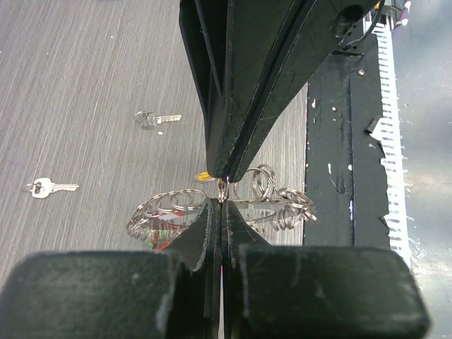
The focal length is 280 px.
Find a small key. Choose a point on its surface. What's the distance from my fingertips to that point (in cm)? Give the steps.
Where the fingertips would meet: pixel (220, 205), depth: about 14.9 cm
Small key: pixel (43, 187), depth: about 32.6 cm
Forward = object depth - fingertip depth = 32.6 - 14.9 = 17.7 cm
Right of the fingertips: about -21.5 cm
Down from the fingertips: about 0.1 cm
Straight-line distance = sqrt(forward^2 + right^2 + down^2) = sqrt(17.7^2 + (-21.5)^2 + 0.1^2) = 27.8 cm
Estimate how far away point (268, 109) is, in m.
0.10
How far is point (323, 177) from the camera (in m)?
0.35
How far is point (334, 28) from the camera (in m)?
0.08
